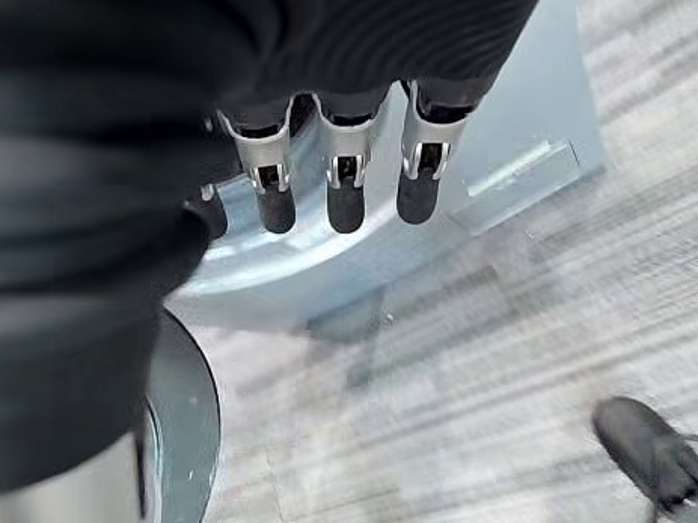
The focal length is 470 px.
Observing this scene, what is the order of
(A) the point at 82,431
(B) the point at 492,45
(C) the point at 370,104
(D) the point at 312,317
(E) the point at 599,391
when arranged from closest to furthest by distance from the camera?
(A) the point at 82,431 < (B) the point at 492,45 < (C) the point at 370,104 < (E) the point at 599,391 < (D) the point at 312,317

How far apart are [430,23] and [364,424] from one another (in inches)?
28.77

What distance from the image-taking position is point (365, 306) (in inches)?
30.65

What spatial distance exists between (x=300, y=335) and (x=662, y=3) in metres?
0.690

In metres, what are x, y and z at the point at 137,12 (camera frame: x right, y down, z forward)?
(-0.021, -0.025, 0.048)

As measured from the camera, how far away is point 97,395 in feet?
0.202

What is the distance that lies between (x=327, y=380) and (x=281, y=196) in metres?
0.654

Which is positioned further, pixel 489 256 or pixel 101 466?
pixel 489 256

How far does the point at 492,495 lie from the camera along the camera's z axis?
62.9 cm

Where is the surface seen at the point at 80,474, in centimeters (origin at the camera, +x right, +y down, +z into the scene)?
(-3.6, 2.8, 6.0)

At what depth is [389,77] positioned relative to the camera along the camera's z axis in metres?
0.093

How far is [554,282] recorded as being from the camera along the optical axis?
2.057 feet

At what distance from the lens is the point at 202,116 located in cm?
6.4

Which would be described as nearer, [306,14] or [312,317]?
[306,14]

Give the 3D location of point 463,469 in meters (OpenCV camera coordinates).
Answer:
(0.156, 0.285, 0.650)

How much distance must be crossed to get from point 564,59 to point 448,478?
1.759 feet

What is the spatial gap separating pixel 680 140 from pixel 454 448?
47.2cm

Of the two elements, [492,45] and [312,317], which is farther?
[312,317]

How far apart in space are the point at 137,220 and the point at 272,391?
861 millimetres

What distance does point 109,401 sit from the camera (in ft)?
0.209

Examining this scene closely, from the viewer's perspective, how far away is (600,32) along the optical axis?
64.8cm

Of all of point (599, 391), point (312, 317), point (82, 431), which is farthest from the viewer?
point (312, 317)

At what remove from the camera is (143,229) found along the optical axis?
0.201 feet
